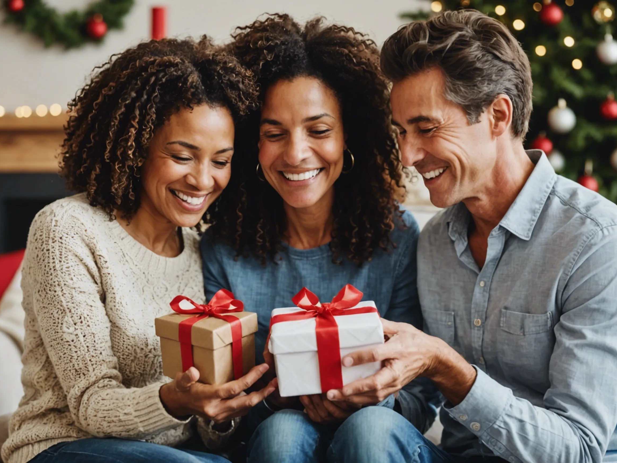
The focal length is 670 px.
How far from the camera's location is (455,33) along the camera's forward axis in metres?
1.37

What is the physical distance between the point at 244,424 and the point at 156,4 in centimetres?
316

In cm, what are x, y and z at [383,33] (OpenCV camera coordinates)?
(45, -119, 404)

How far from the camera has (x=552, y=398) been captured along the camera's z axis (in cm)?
125

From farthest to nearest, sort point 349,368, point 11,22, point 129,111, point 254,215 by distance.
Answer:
point 11,22 > point 254,215 > point 129,111 > point 349,368

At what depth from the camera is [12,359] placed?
1890 millimetres

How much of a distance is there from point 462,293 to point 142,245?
725 mm

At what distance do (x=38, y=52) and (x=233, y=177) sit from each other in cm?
290

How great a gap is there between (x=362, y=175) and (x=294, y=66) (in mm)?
329

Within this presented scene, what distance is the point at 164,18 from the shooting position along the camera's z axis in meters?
2.72

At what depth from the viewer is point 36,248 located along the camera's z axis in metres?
1.38

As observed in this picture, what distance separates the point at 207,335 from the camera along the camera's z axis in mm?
1195

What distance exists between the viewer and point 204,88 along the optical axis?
1.47 metres

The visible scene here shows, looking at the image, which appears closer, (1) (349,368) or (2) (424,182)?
(1) (349,368)

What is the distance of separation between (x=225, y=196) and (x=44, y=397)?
0.64 meters

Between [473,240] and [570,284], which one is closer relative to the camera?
[570,284]

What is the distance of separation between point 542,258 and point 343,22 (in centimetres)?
301

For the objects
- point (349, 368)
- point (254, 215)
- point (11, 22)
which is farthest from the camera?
point (11, 22)

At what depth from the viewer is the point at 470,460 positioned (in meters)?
1.39

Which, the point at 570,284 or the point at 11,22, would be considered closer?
the point at 570,284

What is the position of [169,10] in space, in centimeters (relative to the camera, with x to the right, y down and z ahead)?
(-84, -134, 409)

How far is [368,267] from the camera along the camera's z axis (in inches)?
64.6

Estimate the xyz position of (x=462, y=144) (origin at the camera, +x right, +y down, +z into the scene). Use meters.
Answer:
(0.32, -0.18, 1.39)
